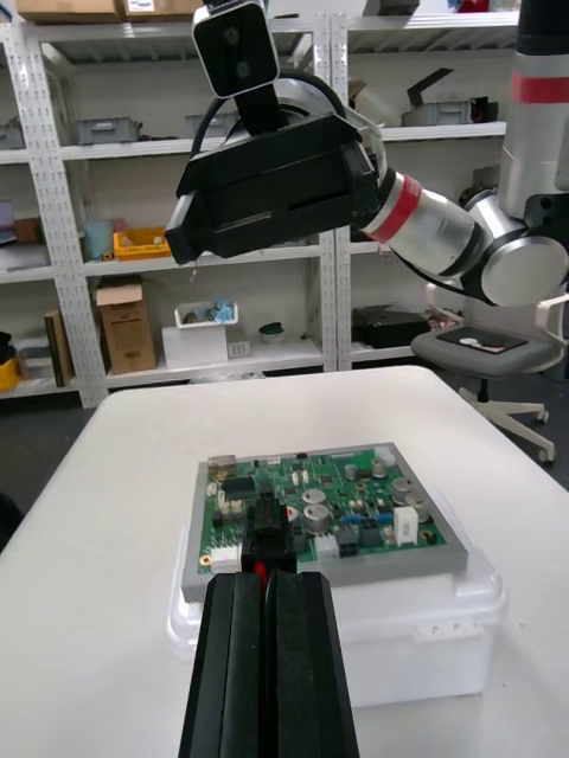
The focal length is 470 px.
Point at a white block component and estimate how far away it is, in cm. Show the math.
Position in the image: (406, 525)
Endpoints: (406, 507), (406, 543)
Apparent size = 543 - 507 = 36 px
Real size ~ 2.5 cm
Distance from the camera = focal length * real size / apparent size = 470 * 2.5 / 36 = 32.6 cm
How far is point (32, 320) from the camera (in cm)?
278.6
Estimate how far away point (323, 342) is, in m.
2.79
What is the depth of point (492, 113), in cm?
296.6
